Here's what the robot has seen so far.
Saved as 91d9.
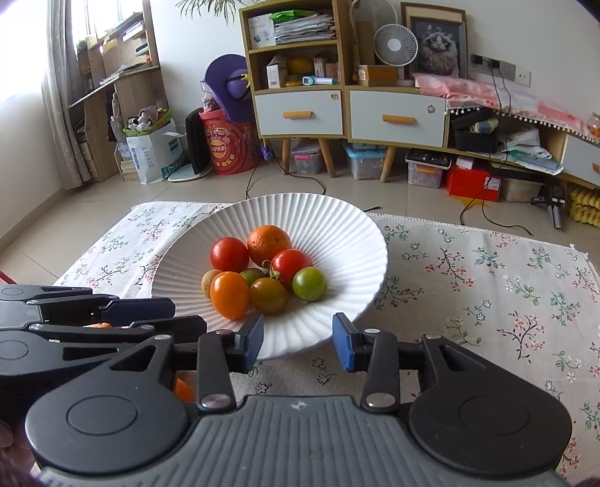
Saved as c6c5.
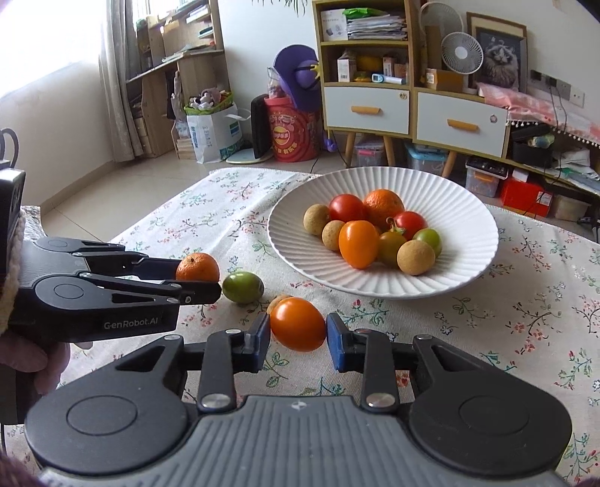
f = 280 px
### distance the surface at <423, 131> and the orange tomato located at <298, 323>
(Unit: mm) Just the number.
1070

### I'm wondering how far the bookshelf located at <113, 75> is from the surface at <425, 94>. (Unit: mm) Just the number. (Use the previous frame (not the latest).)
1651

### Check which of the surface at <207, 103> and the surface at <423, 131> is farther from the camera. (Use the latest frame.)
surface at <207, 103>

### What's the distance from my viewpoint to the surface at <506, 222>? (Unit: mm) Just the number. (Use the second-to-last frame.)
826

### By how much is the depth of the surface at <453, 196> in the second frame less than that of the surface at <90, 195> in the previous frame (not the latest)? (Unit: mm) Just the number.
1316

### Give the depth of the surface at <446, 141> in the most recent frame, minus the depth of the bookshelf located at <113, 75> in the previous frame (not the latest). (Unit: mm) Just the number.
-207

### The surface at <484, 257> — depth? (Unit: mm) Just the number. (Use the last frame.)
178

